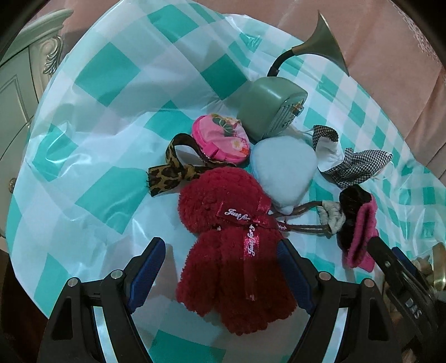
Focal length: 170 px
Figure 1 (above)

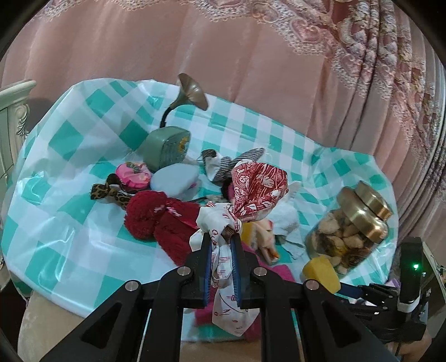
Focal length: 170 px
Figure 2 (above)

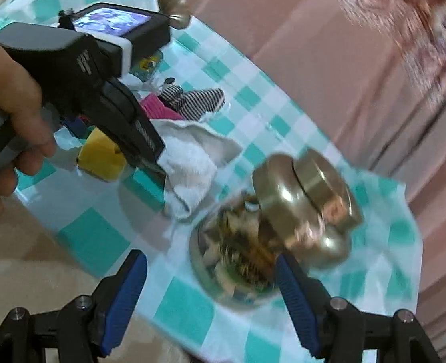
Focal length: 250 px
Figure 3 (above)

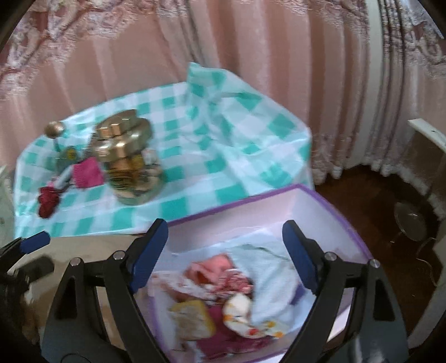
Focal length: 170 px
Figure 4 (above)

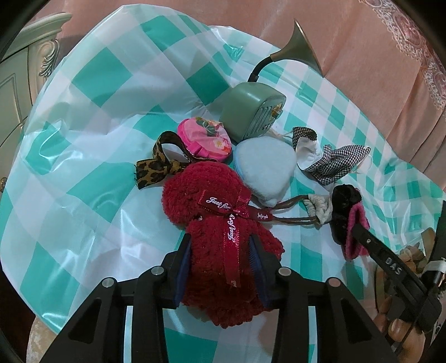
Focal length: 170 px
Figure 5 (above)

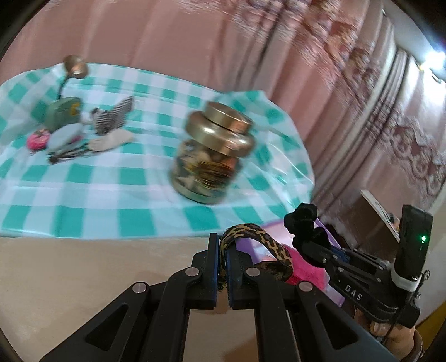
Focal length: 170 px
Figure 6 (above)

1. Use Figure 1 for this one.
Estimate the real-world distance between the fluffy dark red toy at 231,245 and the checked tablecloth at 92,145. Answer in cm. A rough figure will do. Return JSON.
{"result_cm": 17}
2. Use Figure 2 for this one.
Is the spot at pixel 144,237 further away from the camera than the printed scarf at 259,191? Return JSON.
{"result": true}
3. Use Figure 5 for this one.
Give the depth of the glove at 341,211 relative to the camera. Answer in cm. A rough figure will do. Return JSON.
{"result_cm": 19}
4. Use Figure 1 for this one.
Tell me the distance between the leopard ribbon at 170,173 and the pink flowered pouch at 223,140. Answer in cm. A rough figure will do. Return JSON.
{"result_cm": 8}
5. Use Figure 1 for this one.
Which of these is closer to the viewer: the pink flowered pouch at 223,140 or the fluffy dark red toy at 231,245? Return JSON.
{"result": "fluffy dark red toy"}
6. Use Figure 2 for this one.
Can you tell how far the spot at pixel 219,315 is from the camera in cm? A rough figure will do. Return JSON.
{"result_cm": 11}
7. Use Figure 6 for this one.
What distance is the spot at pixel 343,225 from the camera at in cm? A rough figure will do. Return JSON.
{"result_cm": 154}
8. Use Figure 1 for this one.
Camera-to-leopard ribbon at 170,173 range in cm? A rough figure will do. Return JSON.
{"result_cm": 13}
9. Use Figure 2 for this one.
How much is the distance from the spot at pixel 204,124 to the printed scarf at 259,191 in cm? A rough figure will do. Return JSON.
{"result_cm": 44}
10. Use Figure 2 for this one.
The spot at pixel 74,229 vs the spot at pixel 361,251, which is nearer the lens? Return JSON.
{"result": "spot at pixel 74,229"}
